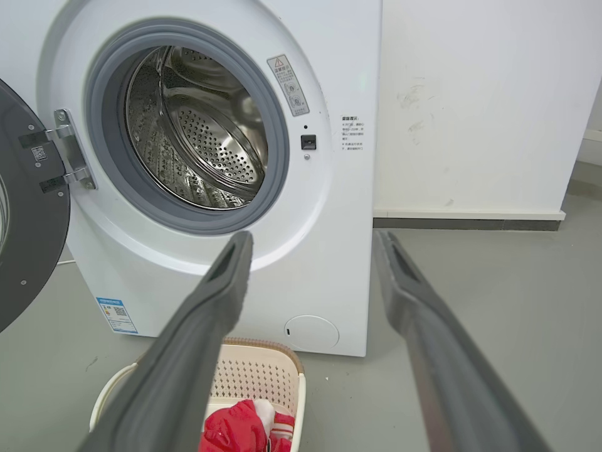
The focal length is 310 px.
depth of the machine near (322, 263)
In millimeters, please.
546
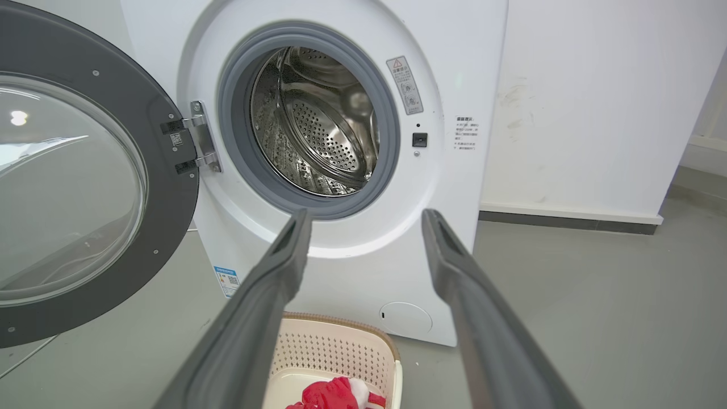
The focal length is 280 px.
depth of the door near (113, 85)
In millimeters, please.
403
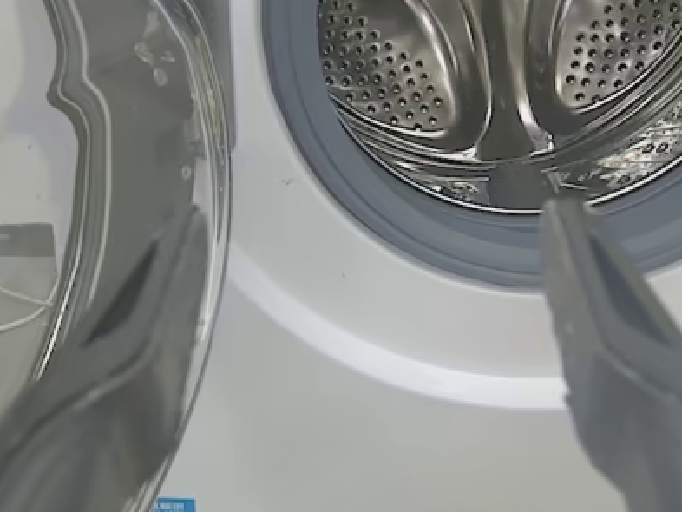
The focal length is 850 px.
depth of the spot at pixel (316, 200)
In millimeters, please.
521
